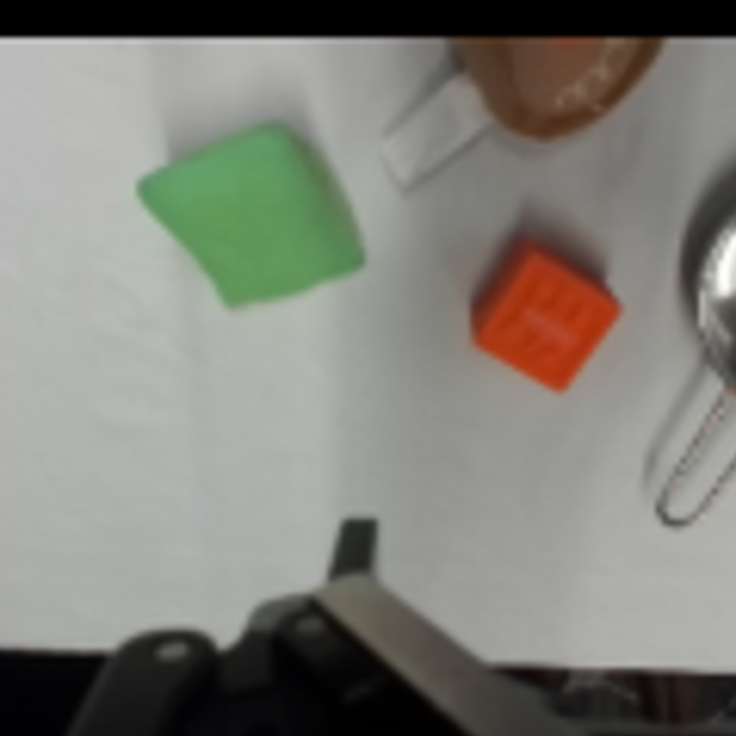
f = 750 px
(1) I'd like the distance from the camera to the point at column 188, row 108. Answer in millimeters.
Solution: 418
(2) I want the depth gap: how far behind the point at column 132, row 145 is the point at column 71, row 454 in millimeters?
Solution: 67
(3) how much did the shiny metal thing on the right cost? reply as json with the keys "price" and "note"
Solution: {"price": null, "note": "can't tell the price from a photo"}
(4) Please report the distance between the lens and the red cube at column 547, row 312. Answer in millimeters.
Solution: 379
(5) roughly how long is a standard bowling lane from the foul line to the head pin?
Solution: it's 60 feet, or about 18.3 metres.
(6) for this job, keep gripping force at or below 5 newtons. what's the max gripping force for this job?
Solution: 5 newtons
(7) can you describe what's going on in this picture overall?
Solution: it's a view down onto a white surface with a green block-like thing and a red-orange cube on it. there's a brown rounded object with a flat handle partly cut off at the top, and a shiny metal thing with a wire loop handle at the right edge. part of a dark gripper shows at the bottom.
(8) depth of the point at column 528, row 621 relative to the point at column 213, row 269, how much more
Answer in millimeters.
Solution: 90
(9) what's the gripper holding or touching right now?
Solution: nothing that i can see
